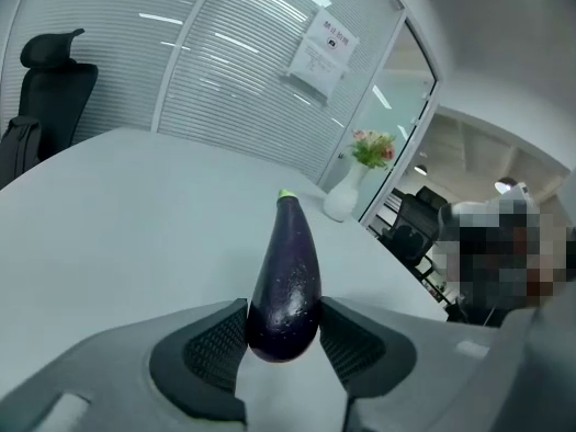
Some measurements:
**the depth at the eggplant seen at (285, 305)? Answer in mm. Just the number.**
89

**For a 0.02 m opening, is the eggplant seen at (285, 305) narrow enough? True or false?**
False

